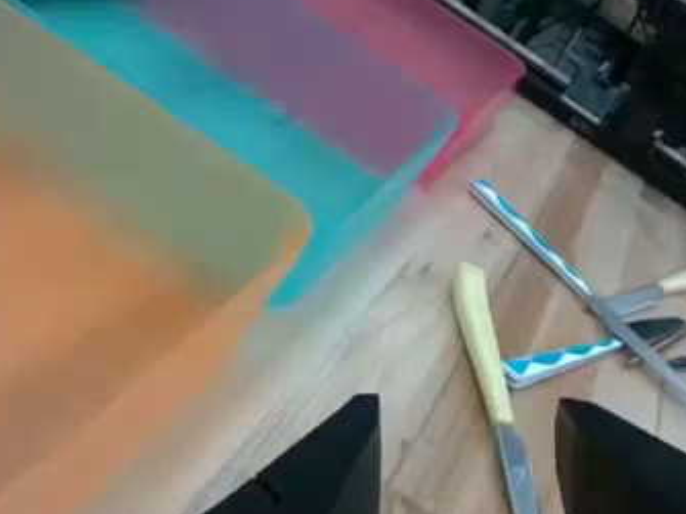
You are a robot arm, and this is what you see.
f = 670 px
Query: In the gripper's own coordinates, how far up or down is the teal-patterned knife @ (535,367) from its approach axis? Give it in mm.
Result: Move 95 millimeters down.
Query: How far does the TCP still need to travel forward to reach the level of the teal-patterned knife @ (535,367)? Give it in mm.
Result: Still 227 millimeters.
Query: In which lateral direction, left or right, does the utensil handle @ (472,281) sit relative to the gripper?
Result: From what I can see, right.
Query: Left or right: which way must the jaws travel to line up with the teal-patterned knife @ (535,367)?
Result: It's right for the teal-patterned knife @ (535,367).
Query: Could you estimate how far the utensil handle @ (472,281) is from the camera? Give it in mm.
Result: Looks like 376 millimeters.
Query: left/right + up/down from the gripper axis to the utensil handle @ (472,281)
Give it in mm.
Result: It's 25 millimeters right and 58 millimeters down.
